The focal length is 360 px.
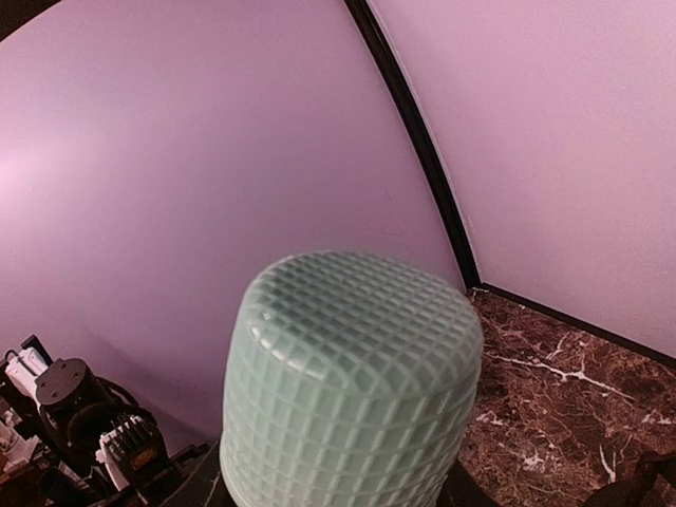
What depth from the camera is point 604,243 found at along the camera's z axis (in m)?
0.429

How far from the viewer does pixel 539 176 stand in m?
0.496

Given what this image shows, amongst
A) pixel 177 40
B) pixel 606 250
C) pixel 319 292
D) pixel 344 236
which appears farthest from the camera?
pixel 344 236

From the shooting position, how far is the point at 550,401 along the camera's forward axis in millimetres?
433

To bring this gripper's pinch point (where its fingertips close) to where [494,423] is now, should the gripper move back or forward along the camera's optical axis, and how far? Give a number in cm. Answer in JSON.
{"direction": "forward", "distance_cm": 36.2}

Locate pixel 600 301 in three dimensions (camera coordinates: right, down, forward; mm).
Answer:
(454, 79, 483)

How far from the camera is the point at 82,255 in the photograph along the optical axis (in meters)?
0.542

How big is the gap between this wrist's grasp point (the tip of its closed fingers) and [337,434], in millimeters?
53

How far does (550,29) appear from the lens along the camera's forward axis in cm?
33.3

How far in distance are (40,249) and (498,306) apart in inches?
35.05

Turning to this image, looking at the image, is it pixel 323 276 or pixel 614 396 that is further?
pixel 614 396

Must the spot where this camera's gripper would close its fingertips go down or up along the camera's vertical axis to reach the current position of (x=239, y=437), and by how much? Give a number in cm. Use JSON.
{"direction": "up", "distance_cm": 2.0}

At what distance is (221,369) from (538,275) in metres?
0.642

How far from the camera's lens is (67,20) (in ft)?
1.457

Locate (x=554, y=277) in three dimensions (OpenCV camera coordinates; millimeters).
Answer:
(411, 42, 571)

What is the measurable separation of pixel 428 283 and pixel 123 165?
62.5 centimetres

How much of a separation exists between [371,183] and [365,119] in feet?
0.420

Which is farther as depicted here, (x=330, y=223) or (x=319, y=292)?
(x=330, y=223)

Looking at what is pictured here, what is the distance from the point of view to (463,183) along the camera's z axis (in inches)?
27.35

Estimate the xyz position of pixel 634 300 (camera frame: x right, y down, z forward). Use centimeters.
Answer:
(46.4, 7.0, 41.0)

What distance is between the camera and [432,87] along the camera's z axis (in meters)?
0.607

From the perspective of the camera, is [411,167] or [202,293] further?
[411,167]

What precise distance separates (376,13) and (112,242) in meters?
0.661

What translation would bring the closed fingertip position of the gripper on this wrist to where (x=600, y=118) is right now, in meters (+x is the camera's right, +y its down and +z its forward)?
(0.341, -0.222, 0.250)

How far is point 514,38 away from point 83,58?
2.280ft

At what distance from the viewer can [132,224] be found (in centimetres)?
56.6

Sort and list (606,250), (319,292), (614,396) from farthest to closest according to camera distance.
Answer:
(606,250)
(614,396)
(319,292)
